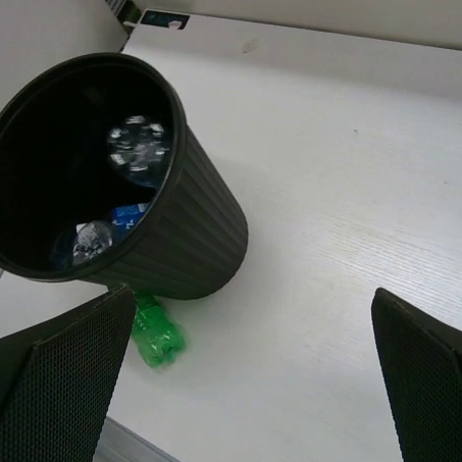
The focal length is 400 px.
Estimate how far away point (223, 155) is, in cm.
65.3
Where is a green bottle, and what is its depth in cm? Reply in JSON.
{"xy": [156, 330], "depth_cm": 54.5}
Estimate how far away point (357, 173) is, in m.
0.58
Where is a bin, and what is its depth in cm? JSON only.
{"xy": [193, 235], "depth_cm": 42.4}
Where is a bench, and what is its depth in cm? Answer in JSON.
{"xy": [402, 204], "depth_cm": 55.1}
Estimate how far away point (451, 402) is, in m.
0.08
